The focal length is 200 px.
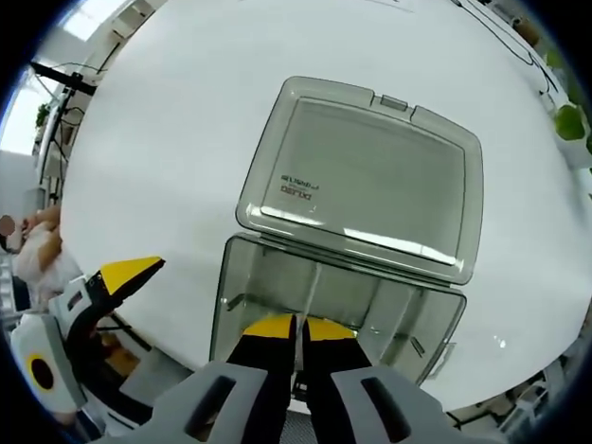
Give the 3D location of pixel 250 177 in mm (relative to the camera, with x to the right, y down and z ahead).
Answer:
(-28, -27, 119)

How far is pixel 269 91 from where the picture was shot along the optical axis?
6.17 inches

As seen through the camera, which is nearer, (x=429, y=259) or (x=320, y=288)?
(x=429, y=259)

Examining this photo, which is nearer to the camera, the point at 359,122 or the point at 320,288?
the point at 359,122

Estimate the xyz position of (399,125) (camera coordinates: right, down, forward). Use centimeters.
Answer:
(7.3, -7.0, 11.8)

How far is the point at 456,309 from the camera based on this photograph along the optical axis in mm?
91

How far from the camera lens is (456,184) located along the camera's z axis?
109 mm

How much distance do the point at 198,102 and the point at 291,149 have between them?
13.7 cm

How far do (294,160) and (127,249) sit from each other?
23.1 cm

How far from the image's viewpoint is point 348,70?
0.146 meters

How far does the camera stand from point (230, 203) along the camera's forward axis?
161mm

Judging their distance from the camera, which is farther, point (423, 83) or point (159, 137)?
point (159, 137)

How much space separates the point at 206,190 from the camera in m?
0.165

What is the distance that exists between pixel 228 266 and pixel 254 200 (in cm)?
4.3

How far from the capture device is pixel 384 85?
141mm

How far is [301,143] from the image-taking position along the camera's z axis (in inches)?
4.94

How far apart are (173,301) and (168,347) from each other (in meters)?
0.079

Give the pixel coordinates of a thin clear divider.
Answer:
(313,284)
